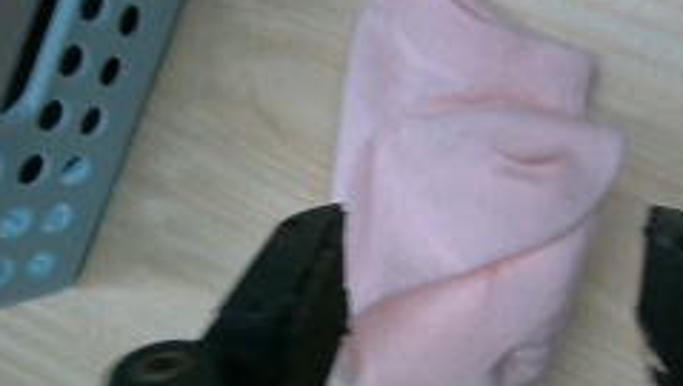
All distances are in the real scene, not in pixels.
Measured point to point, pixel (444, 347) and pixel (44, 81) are 11.9 cm apart.
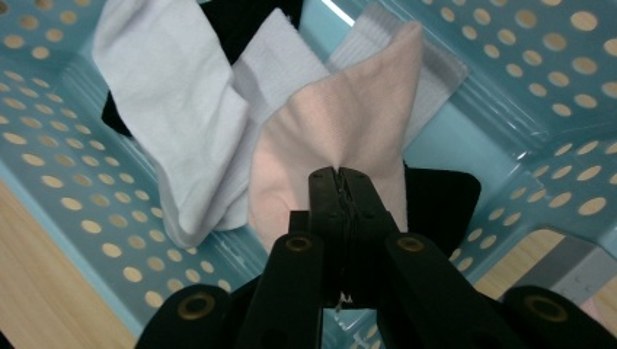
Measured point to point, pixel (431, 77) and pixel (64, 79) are 25.0 cm apart.
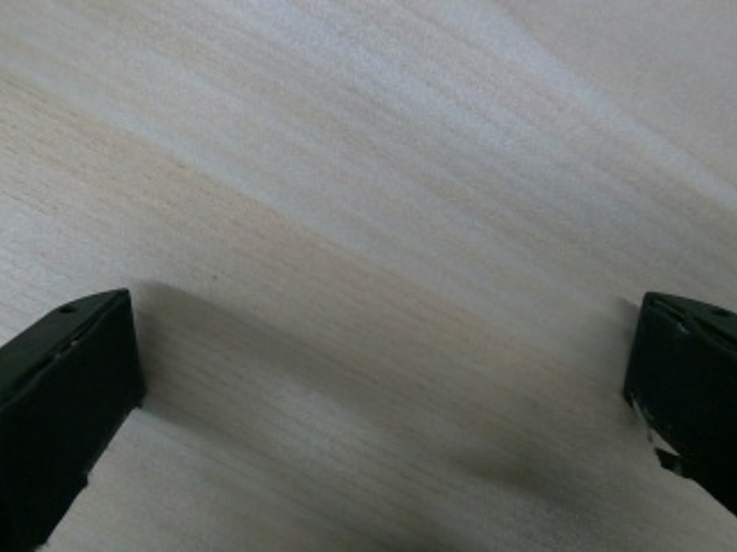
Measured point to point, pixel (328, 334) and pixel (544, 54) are 6.6 cm apart.
